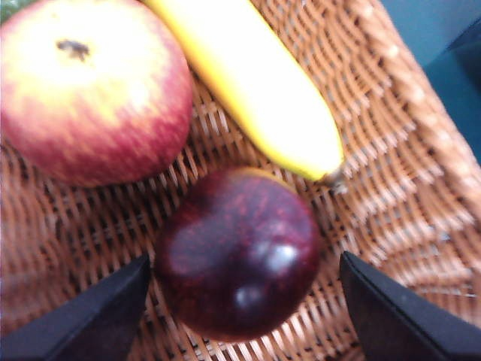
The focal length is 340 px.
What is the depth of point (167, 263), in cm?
10.8
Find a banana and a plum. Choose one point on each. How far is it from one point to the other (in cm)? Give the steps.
Banana: at (255, 83), depth ≈ 14.3 cm
Plum: at (239, 252), depth ≈ 10.1 cm
Offset across the image ≈ 6.2 cm
Depth offset = 14.3 - 10.1 = 4.2 cm
Distance = √(offset across the image² + depth offset²) = √(6.2² + 4.2²) = 7.5 cm
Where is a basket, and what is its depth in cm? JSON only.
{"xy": [406, 150], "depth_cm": 13.9}
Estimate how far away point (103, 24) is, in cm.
11.2
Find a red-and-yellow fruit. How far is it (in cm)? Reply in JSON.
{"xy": [91, 83], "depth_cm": 10.6}
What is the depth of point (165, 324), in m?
0.151
